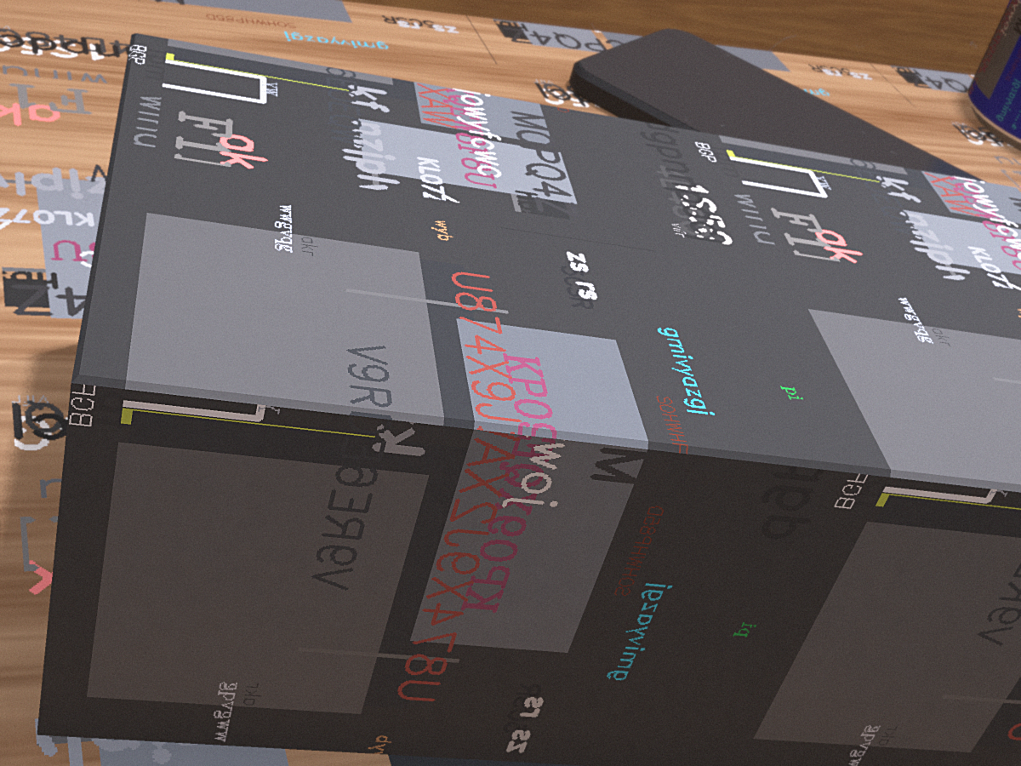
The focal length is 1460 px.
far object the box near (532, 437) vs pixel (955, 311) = pixel (955, 311)
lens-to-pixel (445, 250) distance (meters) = 0.223
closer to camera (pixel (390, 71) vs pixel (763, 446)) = pixel (763, 446)
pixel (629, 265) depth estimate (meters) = 0.234
